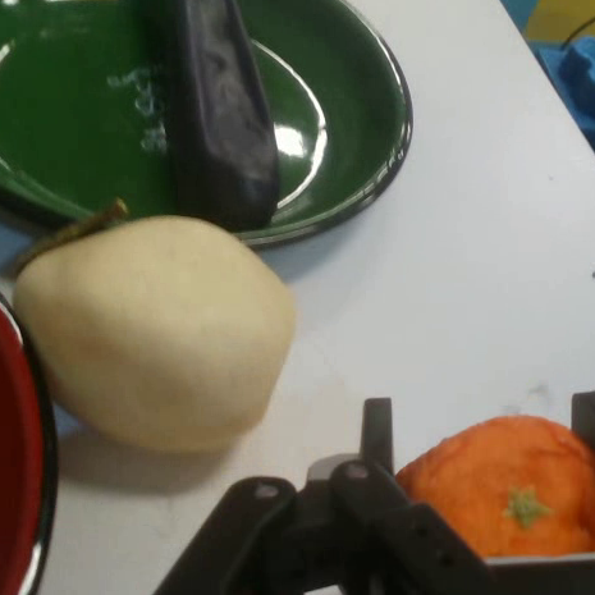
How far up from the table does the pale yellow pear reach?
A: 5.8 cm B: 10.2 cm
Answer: A
